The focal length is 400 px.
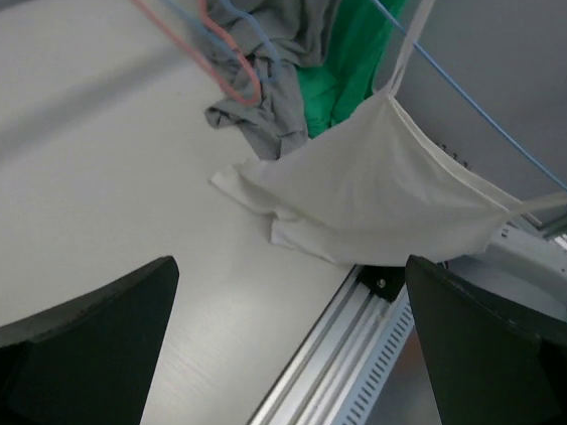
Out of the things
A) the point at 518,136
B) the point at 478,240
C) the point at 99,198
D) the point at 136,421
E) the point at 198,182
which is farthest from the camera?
the point at 518,136

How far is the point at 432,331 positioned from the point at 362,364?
1.548 ft

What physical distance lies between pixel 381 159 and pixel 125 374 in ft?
1.137

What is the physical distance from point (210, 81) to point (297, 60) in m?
0.161

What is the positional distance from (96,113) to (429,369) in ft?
2.094

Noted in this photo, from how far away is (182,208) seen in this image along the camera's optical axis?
1.934 ft

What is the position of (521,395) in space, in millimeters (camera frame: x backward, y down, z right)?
(-73, 35, 46)

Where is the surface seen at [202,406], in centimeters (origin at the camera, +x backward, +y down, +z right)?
(-47.7, 23.6, -9.8)

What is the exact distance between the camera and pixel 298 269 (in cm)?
59.6

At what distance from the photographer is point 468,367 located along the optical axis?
0.095 m

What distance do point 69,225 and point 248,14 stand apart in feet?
1.473

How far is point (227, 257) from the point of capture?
1.883ft

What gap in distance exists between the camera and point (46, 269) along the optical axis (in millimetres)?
501

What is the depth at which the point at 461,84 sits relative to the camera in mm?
738

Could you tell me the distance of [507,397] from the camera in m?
0.078

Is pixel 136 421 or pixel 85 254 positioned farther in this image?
pixel 85 254

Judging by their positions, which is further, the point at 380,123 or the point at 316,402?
the point at 316,402

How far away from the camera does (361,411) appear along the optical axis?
1.715ft

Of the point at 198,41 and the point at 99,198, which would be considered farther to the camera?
the point at 198,41

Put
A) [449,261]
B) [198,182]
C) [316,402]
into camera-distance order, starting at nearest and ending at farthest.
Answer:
[316,402]
[198,182]
[449,261]

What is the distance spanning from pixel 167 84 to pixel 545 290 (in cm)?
67.2

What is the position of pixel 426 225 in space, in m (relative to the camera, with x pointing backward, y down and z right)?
(-0.449, 0.015, 0.164)

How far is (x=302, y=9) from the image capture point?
64.0cm
